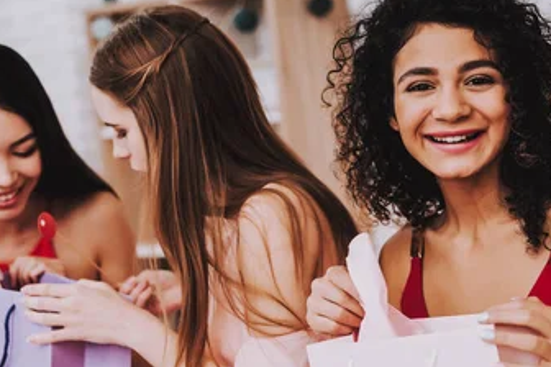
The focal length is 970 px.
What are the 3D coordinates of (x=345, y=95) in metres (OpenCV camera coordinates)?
(0.10, -0.12, 1.39)

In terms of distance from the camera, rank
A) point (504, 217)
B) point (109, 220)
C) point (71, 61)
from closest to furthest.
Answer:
1. point (504, 217)
2. point (109, 220)
3. point (71, 61)

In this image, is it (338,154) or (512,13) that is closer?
(512,13)

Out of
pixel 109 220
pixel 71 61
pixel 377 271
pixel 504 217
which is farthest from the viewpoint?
pixel 71 61

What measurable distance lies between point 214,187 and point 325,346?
1.49 feet

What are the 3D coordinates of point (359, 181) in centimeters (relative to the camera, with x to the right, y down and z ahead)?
(12, 0, 142)

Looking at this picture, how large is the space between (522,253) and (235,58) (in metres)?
0.52

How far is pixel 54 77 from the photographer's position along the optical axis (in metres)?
4.14

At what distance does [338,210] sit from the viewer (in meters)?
1.40

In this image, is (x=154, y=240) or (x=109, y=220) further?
(x=109, y=220)

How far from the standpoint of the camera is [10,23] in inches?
167

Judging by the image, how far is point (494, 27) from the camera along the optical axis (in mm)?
1202

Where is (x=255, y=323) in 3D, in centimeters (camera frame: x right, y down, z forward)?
(-3, 19, 131)

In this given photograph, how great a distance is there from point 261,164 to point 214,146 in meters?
0.08

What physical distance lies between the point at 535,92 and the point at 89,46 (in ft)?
9.05

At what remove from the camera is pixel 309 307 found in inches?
45.9

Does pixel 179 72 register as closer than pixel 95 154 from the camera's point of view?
Yes

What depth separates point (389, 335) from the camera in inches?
40.2

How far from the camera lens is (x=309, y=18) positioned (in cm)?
322

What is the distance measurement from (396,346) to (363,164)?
474 millimetres

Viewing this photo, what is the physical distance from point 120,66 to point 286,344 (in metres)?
0.47

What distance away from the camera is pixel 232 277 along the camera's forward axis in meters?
1.35

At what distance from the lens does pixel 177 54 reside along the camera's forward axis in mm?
1410
